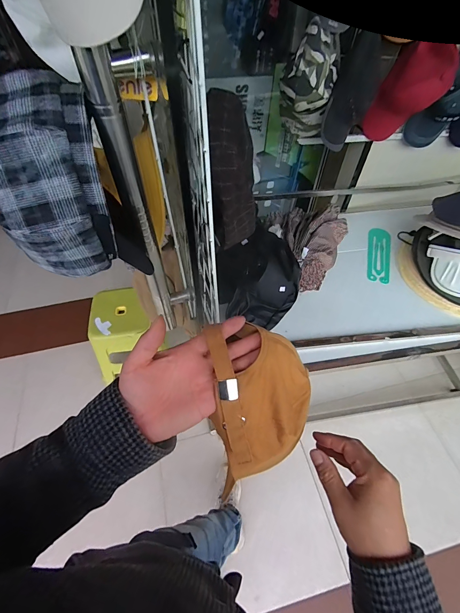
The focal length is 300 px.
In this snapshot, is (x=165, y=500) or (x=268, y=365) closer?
(x=268, y=365)

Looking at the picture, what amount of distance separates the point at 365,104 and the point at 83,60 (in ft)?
2.593

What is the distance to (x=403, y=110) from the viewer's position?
2.781ft

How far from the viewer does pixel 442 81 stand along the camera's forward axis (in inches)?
29.04

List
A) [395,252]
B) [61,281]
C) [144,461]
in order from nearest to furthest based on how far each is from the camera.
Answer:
[144,461]
[395,252]
[61,281]

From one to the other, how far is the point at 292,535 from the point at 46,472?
110.4cm

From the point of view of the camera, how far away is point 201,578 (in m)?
0.314

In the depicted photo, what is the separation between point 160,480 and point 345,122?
136.7 cm

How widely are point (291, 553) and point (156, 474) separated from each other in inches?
22.04

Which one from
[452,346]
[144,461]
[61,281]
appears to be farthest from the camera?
[61,281]

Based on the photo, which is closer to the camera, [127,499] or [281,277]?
[281,277]

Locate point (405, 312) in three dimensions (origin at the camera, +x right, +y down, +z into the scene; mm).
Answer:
(534, 17, 919)

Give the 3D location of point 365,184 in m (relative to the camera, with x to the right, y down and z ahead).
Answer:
(0.512, -0.462, 1.141)

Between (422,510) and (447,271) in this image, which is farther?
(422,510)

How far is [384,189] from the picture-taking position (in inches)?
46.52

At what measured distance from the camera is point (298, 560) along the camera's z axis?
1029 millimetres

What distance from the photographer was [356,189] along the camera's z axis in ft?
3.784

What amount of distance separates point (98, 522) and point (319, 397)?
1062 millimetres

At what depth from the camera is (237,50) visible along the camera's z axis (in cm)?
93.6

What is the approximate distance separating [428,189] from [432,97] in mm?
456

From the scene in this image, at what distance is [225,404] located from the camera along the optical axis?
305 millimetres

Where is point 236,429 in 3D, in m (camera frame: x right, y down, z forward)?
(0.007, 0.123, 0.303)

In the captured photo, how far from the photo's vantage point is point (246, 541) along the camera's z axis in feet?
3.590
